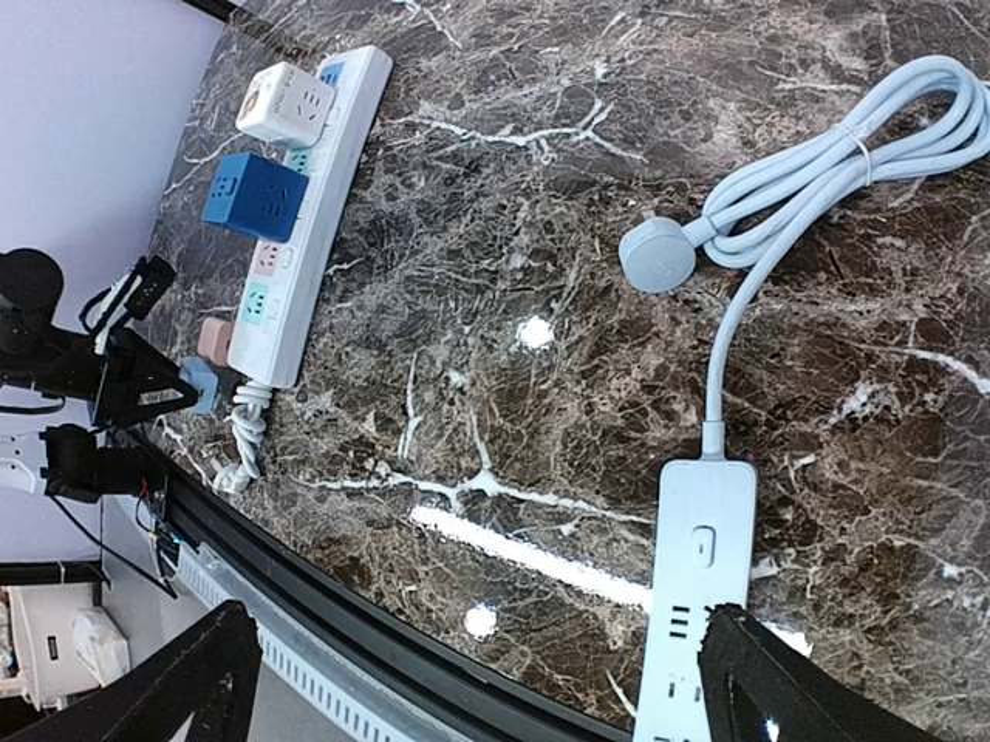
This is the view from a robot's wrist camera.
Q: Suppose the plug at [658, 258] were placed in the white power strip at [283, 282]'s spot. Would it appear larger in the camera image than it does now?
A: no
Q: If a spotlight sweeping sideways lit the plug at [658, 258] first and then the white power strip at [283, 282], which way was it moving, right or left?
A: left
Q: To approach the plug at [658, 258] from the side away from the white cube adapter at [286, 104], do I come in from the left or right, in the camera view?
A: right
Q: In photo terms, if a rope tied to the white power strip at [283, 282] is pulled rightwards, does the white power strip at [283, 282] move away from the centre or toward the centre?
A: toward the centre
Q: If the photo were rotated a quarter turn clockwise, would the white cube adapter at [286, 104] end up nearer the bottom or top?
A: top
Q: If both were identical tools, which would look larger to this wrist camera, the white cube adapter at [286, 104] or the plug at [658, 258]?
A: the plug
